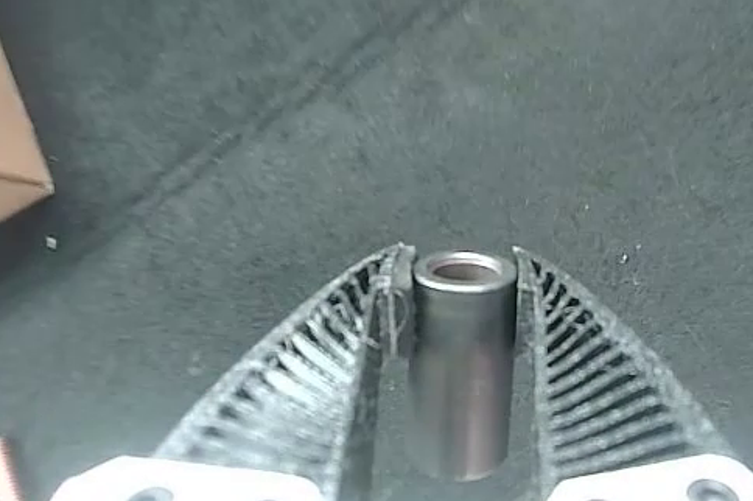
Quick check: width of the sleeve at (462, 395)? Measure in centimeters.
2cm
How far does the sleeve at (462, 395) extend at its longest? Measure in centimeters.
4cm
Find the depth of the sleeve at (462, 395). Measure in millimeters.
122mm
